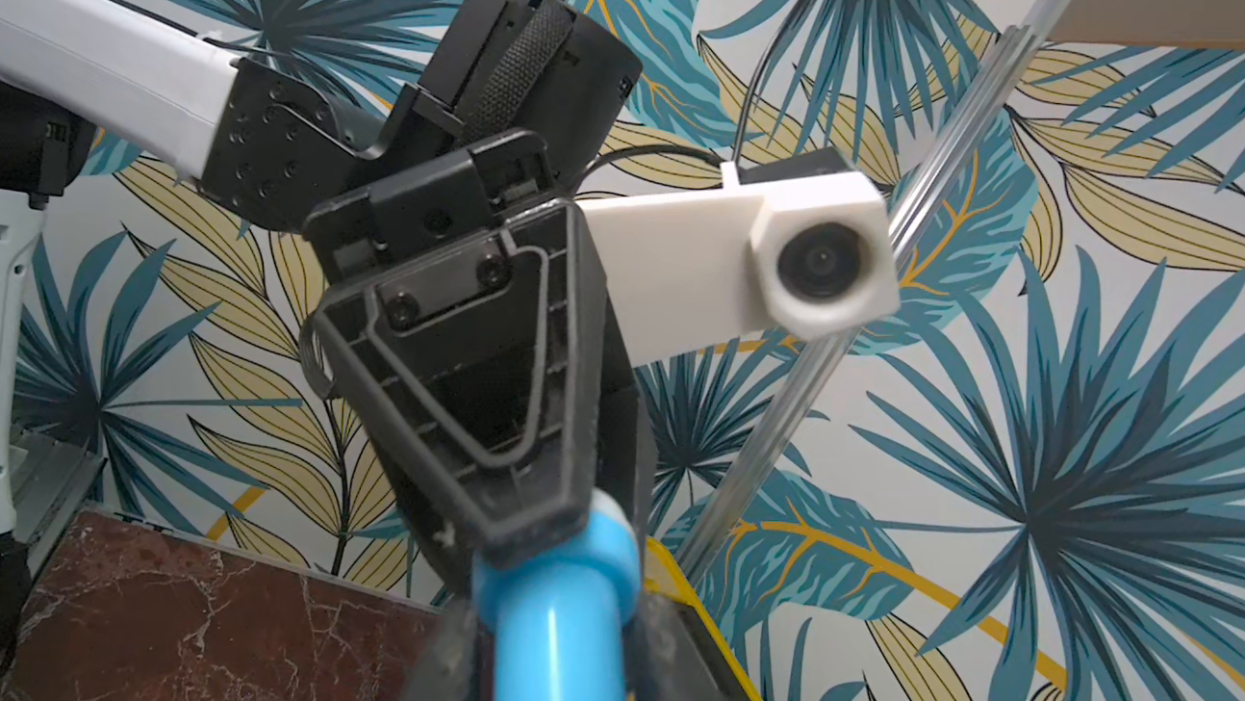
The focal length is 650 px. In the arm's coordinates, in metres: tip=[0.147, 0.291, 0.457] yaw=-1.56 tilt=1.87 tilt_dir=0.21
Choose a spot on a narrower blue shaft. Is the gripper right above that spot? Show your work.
Narrower blue shaft: pixel (551, 670)
Where the gripper would land: (559, 627)
Error right in the image: about -0.003 m
Error up in the image: about -0.015 m
Image right, in the arm's axes = (cos(yaw), sin(yaw)) = (cos(-1.56), sin(-1.56)) = (0.011, -1.000)
Image up, in the arm's axes = (-sin(yaw), cos(yaw)) = (1.000, 0.011)
Move = error right * image right + error up * image up = -0.003 * (0.011, -1.000) + (-0.015) * (1.000, 0.011) = (-0.015, 0.003) m
Goal = tip + move = (0.147, 0.291) + (-0.015, 0.003) = (0.132, 0.294) m
Distance to move = sqrt((-0.015)^2 + 0.003^2) = 0.015 m
Lined up (within 0.02 m)? 0.015 < 0.02, so yes
